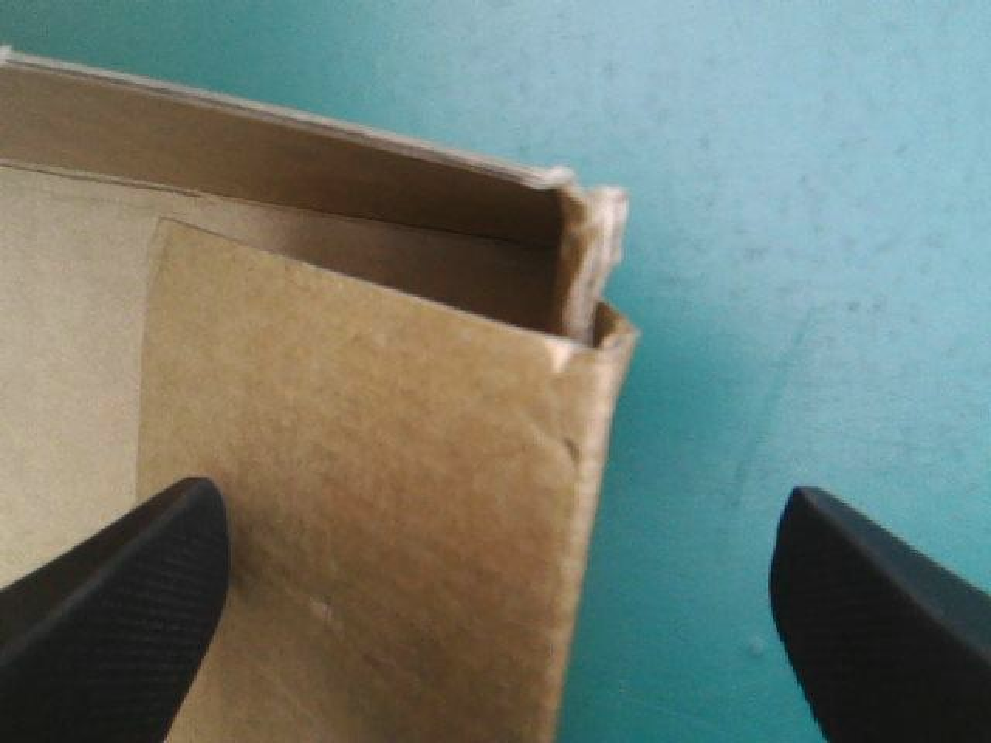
I can touch the brown cardboard box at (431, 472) with my fingertips by moving 0.4 inches left, 0.9 inches up and 0.7 inches back.
